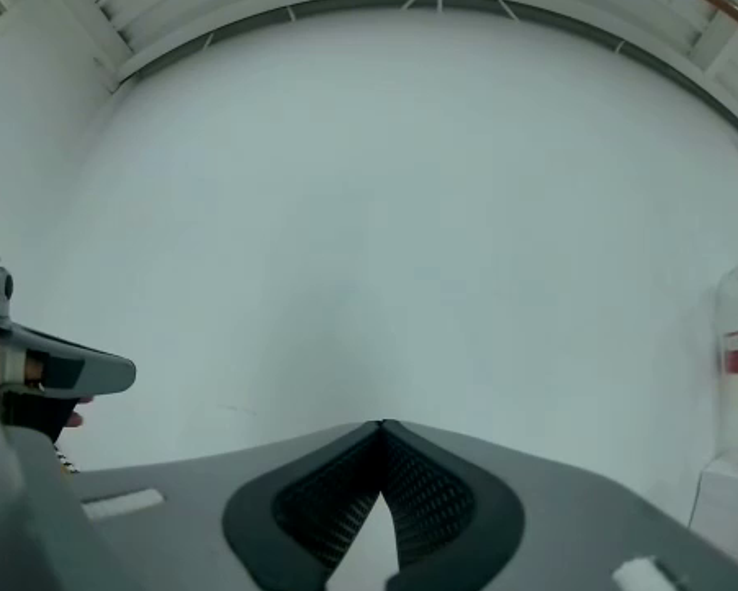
Euclidean the surface at <218, 434>–the surface at <409, 130> (cm) = 77.0
Euclidean the surface at <606, 266>–the surface at <262, 362> (cm) = 69.4
Euclidean the surface at <257, 251>–the surface at <573, 157> (cm) = 77.3
the surface at <606, 266> z-depth (cm) = 37.8
